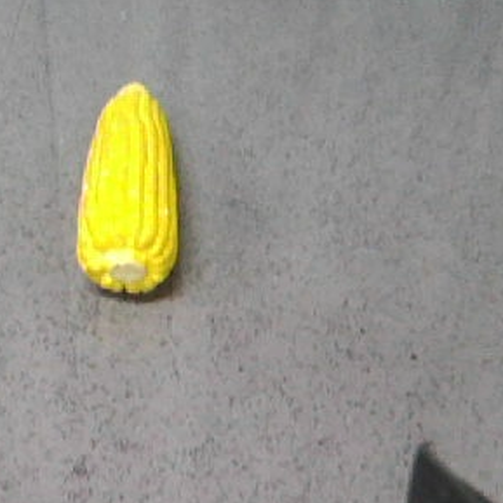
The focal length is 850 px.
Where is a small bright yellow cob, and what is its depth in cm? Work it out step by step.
Pixel: (127, 202)
Endpoints: (82, 187), (174, 187)
Size in the image = 174 - 82 = 92 px
Real size ≈ 4.9 cm
Depth = focal length × real size / size in the image = 850 × 4.9 / 92 = 45.3 cm
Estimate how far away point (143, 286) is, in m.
0.426
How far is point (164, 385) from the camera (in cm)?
39.6
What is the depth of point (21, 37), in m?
0.649
